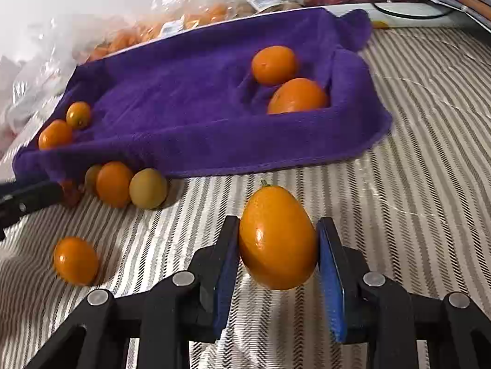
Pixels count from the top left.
Reading the image from right to left, which do you come to first, the loose orange @ 76,259 or the oval orange fruit @ 277,238?
Answer:
the oval orange fruit
When the loose orange @ 76,259 is dragged toward the photo's centre, which side of it trails, left or right?
Answer:
left
